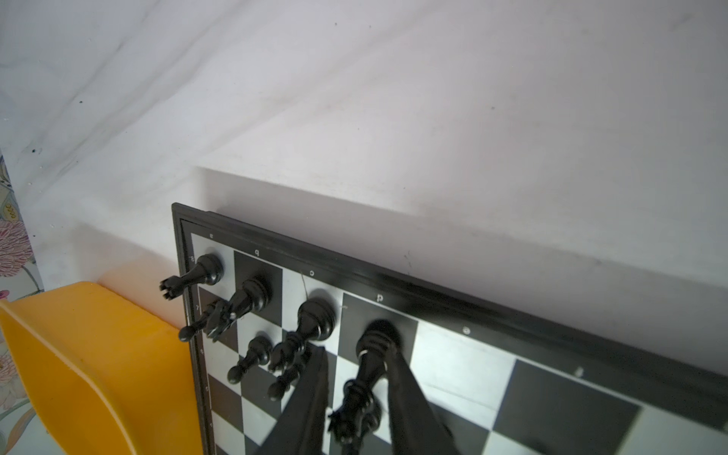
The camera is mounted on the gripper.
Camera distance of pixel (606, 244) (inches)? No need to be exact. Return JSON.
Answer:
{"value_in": 4}
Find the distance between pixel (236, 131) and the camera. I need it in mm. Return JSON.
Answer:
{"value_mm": 152}
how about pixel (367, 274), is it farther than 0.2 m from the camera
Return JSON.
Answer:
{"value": false}
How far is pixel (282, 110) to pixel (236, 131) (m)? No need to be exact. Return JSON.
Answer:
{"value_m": 0.04}
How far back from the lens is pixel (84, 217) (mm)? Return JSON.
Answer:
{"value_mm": 269}
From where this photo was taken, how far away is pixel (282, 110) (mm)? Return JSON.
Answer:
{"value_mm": 135}
